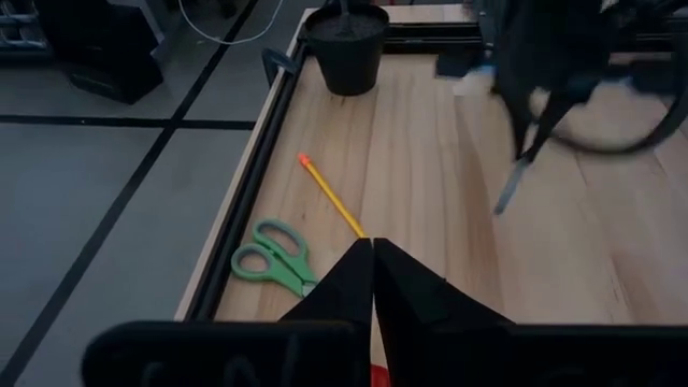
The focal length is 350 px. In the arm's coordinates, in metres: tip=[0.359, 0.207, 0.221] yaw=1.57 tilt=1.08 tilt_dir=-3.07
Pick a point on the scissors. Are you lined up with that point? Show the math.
Scissors: pixel (271, 258)
Going straight down, the gripper lands: below the image
Offset right in the image ≈ -0.118 m
Offset up in the image ≈ 0.134 m
Image right, in the arm's axes = (cos(yaw), sin(yaw)) = (cos(1.57), sin(1.57)) = (0.001, 1.000)
Image up, in the arm's axes = (-sin(yaw), cos(yaw)) = (-1.000, 0.001)
Move = offset right · image right + offset up · image up = -0.118 · (0.001, 1.000) + 0.134 · (-1.000, 0.001) = (-0.134, -0.118) m
Target = tip + move = (0.359, 0.207) + (-0.134, -0.118) = (0.225, 0.089) m
Length of the move = √((-0.134)² + (-0.118)²) = 0.179 m
Lined up (within 0.02 m)? 0.179 ≥ 0.02, so no
